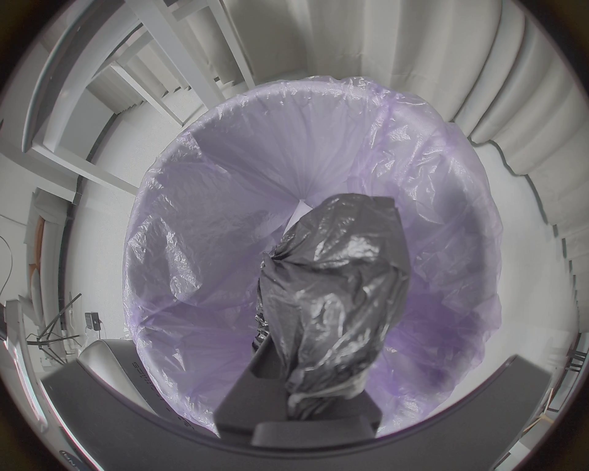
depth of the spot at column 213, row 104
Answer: 17 cm
